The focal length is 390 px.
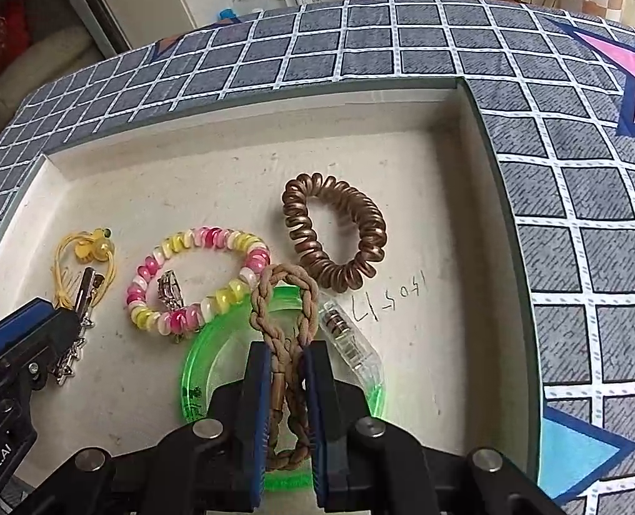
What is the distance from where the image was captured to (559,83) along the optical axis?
0.206 meters

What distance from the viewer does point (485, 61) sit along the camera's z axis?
9.00 inches

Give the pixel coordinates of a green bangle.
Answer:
(214, 349)

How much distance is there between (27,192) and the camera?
21.7 centimetres

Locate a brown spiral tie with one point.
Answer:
(333, 231)

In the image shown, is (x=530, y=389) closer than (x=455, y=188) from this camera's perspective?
Yes

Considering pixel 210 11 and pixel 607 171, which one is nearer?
pixel 607 171

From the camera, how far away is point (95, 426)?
0.479 feet

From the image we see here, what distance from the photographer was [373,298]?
15.5 centimetres

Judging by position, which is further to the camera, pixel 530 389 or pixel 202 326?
pixel 202 326

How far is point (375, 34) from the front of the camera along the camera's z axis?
10.66 inches

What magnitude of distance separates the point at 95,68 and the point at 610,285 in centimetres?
52.6

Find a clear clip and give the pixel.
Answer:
(352, 337)

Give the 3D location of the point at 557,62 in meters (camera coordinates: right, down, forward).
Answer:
(0.183, -0.143, 0.218)

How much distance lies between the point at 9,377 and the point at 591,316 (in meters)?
0.238

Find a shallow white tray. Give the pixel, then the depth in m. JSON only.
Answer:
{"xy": [45, 162], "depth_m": 0.231}

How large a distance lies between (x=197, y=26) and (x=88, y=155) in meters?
1.017

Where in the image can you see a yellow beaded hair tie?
(83, 250)

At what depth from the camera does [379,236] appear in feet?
0.474

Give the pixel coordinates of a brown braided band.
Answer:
(289, 293)

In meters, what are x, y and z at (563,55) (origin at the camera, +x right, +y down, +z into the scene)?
(0.193, -0.153, 0.221)

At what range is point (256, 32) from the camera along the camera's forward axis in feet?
1.011

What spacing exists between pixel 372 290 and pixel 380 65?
174 mm
